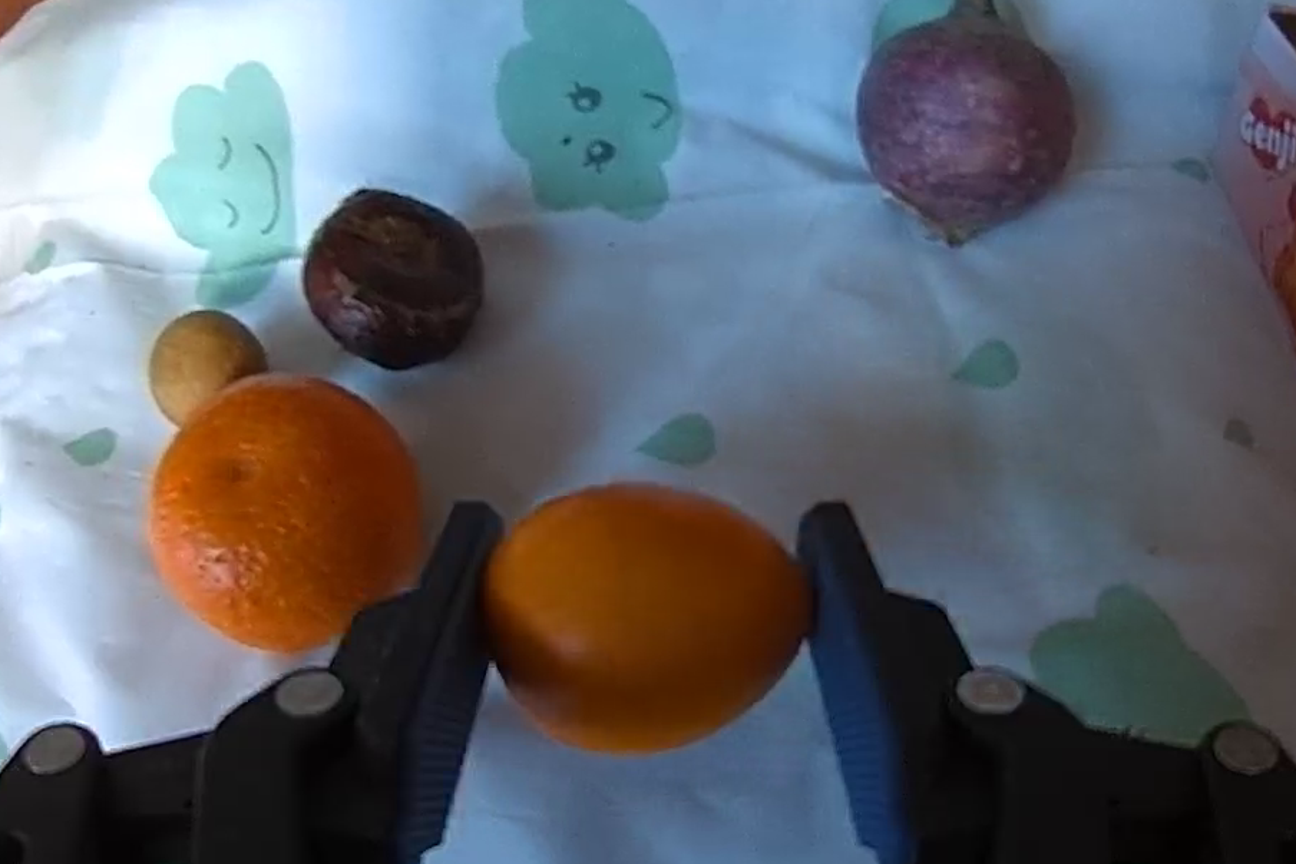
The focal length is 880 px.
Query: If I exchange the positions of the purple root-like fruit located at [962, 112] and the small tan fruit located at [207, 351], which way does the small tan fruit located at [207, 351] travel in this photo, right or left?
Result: right
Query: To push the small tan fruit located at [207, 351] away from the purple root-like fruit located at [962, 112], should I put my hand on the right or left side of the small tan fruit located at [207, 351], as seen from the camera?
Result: right
